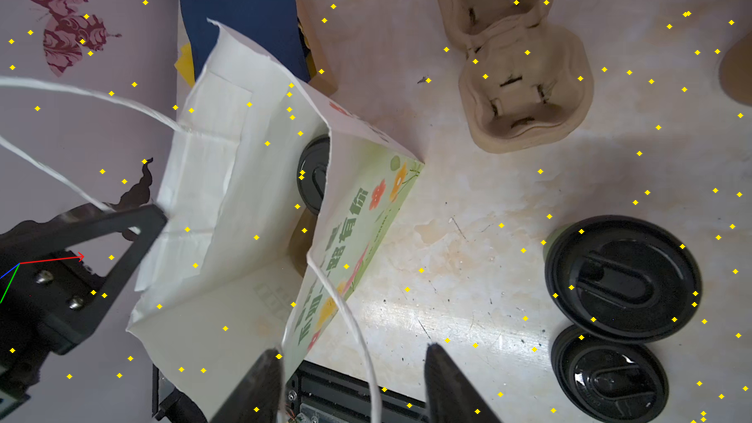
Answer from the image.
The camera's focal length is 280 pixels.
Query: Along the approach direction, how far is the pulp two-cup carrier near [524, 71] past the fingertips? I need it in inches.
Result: 10.4 inches.
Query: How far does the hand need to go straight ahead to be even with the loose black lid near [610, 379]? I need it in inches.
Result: 4.2 inches.
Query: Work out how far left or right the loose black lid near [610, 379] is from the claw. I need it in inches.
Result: 10.1 inches right.
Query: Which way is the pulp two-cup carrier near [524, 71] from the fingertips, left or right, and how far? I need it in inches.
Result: 7.4 inches right.
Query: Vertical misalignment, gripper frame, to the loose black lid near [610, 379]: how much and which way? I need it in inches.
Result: 7.4 inches down.
